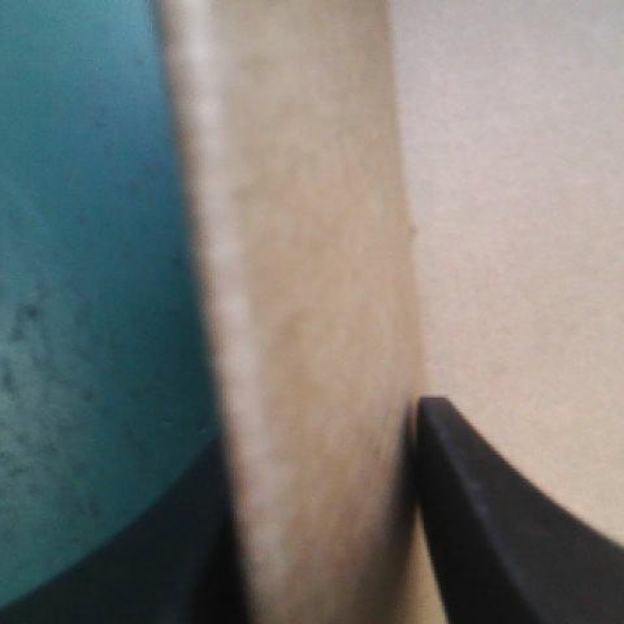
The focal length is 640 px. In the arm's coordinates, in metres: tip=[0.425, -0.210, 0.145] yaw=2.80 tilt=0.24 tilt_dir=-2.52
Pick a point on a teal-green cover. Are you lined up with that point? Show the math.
Teal-green cover: at (46, 260)
Spot straight below the gripper: (312, 353)
Gap right in the image ≈ -0.071 m
Gap up in the image ≈ 0.030 m
Image right, in the arm's axes = (cos(yaw), sin(yaw)) = (cos(2.80), sin(2.80)) = (-0.942, 0.335)
Image up, in the arm's axes = (-sin(yaw), cos(yaw)) = (-0.335, -0.942)
Move = gap right × image right + gap up × image up = -0.071 × (-0.942, 0.335) + 0.030 × (-0.335, -0.942) = (0.057, -0.052) m
Target = tip + move = (0.425, -0.210) + (0.057, -0.052) = (0.482, -0.262) m
Length of the move = √(0.057² + (-0.052)²) = 0.077 m
Lined up (within 0.02 m)? 0.077 ≥ 0.02, so no
